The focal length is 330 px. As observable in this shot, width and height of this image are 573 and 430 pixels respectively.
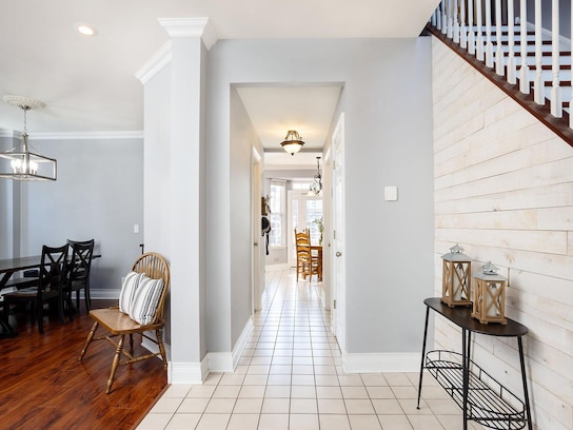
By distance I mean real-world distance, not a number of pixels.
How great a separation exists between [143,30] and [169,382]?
2.61 meters

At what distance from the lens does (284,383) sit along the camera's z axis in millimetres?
2346

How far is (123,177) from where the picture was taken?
5061 millimetres

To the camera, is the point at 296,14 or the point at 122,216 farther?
the point at 122,216

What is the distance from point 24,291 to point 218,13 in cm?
372

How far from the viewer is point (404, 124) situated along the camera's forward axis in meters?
2.58

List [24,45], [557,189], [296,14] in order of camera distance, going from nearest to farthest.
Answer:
[557,189]
[296,14]
[24,45]

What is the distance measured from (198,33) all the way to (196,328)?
84.4 inches

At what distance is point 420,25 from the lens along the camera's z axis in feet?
8.07

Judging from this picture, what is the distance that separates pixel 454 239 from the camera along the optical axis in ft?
7.29

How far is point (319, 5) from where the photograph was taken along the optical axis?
7.36 feet

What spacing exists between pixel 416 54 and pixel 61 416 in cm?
353

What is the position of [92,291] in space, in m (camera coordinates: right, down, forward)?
(-2.97, 1.18, 5.05)

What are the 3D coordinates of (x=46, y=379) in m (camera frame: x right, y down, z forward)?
(-1.81, 1.25, 2.48)

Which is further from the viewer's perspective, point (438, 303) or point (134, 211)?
point (134, 211)

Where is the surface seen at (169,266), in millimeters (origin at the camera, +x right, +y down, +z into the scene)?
(-953, 419, 2673)

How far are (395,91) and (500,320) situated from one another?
1.84 metres

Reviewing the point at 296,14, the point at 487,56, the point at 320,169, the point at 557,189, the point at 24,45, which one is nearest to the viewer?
the point at 557,189

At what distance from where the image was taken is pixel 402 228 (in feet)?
8.31

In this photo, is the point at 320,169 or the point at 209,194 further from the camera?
the point at 320,169

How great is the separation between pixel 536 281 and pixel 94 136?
18.6 ft

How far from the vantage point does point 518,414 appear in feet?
4.61

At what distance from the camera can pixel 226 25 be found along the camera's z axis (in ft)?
8.11
